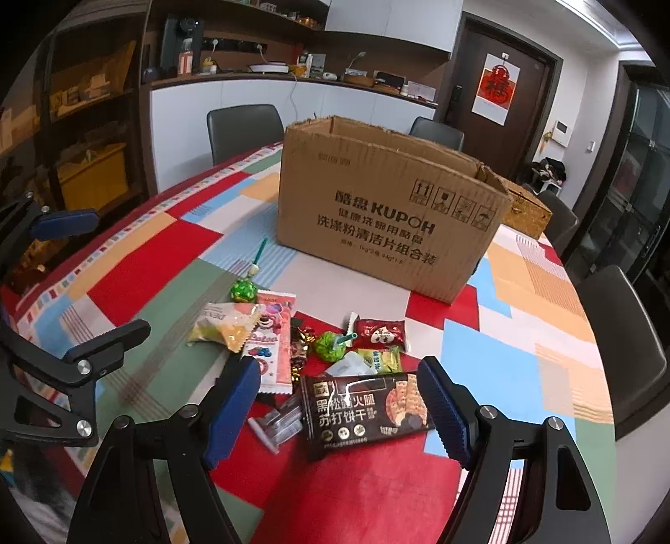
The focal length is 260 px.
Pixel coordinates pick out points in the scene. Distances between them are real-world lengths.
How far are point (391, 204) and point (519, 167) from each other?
247.5cm

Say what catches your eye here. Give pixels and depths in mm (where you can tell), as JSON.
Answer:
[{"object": "dark cracker pack", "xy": [364, 412], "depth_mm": 167}, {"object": "door", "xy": [527, 94]}, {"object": "woven basket", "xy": [526, 211], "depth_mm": 513}, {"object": "cardboard box", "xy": [390, 218], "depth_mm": 246}]

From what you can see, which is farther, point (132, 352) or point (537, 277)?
point (537, 277)

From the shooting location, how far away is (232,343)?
0.18m

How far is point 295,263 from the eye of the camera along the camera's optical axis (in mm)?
304

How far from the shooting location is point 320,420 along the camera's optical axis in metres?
0.16

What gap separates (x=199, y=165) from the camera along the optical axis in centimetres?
96.8

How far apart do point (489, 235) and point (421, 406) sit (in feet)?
0.56

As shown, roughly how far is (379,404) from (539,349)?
0.859 feet

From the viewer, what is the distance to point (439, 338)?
25.7cm

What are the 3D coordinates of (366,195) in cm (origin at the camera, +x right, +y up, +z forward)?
(2.6, 9.0, 23.9)

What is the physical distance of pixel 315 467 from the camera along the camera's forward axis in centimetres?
15.2

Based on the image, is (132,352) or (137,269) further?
(137,269)

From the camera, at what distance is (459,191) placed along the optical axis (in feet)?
0.67

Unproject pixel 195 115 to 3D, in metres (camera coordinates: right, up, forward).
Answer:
(-0.610, 0.737, 0.788)

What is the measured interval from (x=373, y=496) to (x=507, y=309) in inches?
11.79

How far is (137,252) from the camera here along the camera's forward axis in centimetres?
26.8

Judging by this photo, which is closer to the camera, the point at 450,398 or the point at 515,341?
the point at 450,398
